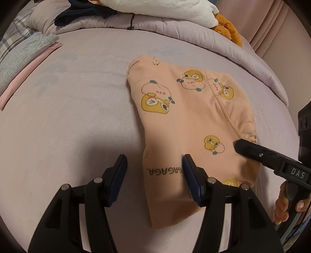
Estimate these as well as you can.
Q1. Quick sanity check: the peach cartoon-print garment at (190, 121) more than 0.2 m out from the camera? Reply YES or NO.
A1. NO

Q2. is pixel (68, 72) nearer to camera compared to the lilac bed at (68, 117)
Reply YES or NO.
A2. NO

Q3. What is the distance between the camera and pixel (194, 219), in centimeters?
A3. 10.4 cm

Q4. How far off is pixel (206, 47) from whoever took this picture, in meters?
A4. 0.349 m

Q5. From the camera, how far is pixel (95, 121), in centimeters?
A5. 13.7 cm

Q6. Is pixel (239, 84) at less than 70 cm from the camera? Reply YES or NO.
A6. YES

